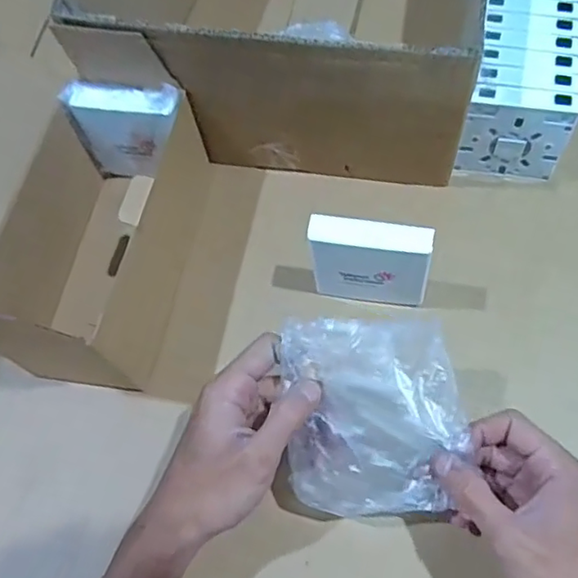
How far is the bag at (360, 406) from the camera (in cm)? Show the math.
Opposite edges: (372, 320), (372, 517)
True size ~ 12.2 cm
Apparent size = 517 - 320 = 197 px
Focal length ~ 590 px
Depth = focal length * true size / apparent size = 590 * 12.2 / 197 = 36.5 cm
